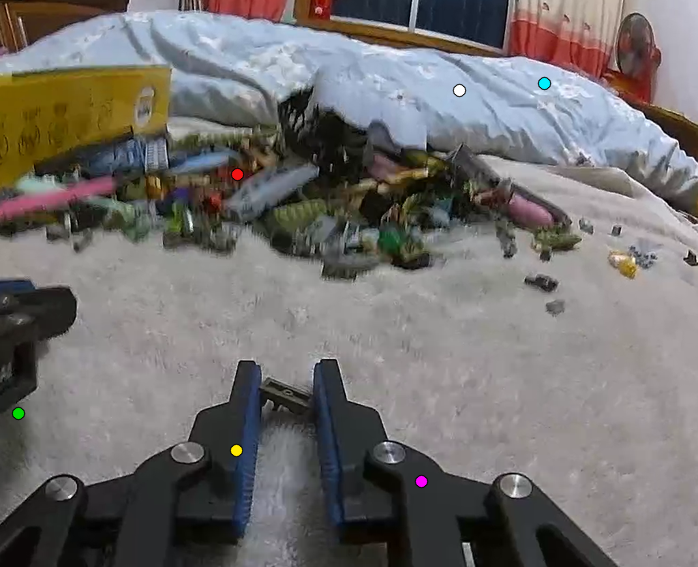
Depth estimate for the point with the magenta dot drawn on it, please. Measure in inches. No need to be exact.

3 inches

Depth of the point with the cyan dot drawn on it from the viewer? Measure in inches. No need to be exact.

29 inches

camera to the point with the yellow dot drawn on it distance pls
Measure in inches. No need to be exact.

3 inches

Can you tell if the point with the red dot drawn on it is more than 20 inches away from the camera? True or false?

false

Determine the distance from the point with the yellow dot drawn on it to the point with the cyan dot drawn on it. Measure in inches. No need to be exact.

35 inches

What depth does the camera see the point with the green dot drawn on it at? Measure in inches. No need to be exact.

4 inches

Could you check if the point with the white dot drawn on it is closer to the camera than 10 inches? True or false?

false

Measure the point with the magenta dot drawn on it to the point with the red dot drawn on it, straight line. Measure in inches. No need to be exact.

10 inches

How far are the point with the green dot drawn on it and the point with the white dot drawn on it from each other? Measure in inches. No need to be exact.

29 inches

